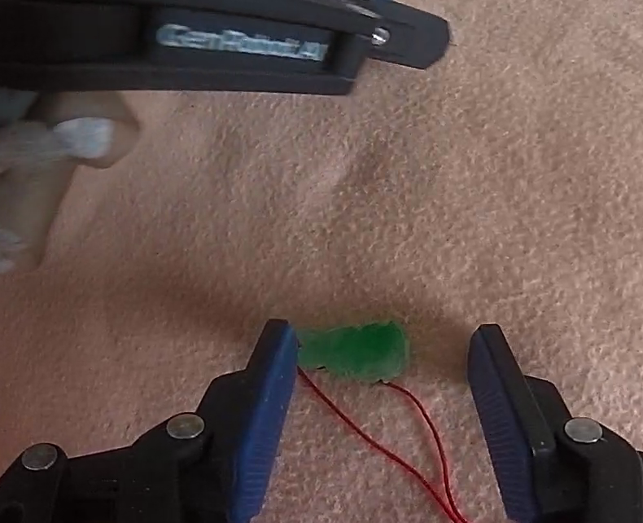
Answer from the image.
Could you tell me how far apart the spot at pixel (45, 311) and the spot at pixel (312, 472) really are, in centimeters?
11.1 centimeters

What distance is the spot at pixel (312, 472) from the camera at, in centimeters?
12.2 centimeters

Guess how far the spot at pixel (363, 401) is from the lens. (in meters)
0.126 meters

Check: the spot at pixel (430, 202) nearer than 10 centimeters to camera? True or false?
False

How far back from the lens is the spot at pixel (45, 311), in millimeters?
163 millimeters

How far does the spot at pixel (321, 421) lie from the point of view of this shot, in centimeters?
12.7 centimeters

